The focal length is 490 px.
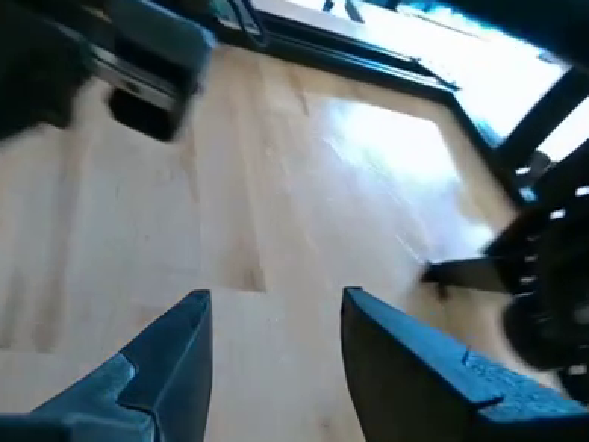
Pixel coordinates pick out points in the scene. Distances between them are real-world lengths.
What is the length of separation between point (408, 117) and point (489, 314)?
0.28 meters

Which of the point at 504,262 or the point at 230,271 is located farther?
the point at 504,262

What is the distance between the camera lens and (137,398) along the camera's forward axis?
0.06 meters

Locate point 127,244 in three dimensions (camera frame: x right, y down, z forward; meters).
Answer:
(-0.110, 0.015, 0.312)

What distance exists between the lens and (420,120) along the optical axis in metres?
0.63

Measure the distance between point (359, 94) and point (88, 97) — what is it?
0.33 meters

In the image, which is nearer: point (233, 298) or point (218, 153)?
point (233, 298)

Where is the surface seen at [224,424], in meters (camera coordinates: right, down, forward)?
(-0.038, 0.110, 0.261)

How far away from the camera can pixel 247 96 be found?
50.0cm

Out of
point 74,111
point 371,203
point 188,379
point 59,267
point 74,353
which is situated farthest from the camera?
point 371,203

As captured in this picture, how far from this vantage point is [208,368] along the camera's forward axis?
93 millimetres

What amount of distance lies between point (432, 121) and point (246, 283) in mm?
400

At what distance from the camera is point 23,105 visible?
156 millimetres

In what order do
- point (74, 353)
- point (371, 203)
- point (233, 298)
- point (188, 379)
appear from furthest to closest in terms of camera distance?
point (371, 203) → point (233, 298) → point (74, 353) → point (188, 379)

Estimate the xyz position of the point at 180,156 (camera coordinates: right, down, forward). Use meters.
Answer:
(-0.094, -0.053, 0.394)

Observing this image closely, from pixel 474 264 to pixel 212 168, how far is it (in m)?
0.23

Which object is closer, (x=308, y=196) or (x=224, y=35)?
(x=308, y=196)

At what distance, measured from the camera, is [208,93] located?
1.556ft

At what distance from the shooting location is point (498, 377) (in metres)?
0.07

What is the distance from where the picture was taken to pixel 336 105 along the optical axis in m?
0.56

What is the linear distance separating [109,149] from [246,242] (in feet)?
0.42

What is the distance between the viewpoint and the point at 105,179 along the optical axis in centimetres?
34.3

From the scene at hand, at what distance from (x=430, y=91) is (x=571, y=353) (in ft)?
1.57
